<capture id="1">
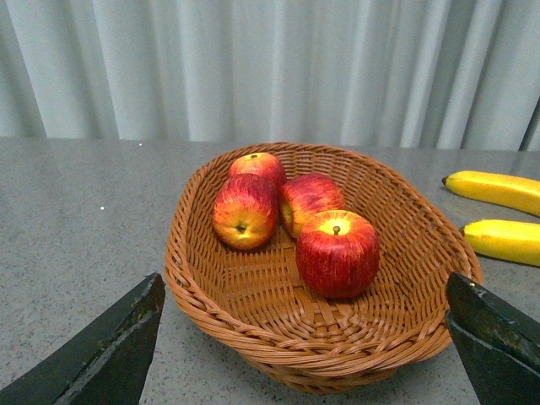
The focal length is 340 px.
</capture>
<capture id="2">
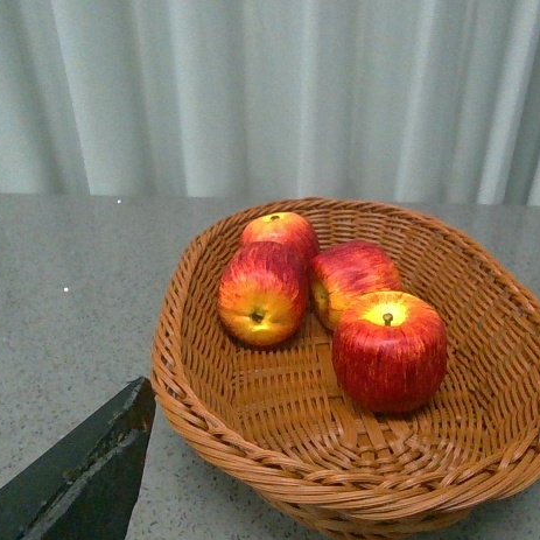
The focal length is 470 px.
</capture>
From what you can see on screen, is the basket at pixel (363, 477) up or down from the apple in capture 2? down
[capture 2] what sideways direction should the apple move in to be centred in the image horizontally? left
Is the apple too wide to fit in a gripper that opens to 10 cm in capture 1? no
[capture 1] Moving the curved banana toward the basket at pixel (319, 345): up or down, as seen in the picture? down
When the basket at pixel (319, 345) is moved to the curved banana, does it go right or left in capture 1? right
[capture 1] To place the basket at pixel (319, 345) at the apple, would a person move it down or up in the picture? up
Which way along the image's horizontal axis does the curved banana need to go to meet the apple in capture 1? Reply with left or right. left
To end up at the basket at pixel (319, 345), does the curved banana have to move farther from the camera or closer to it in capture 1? closer
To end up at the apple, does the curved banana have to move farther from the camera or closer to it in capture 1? closer
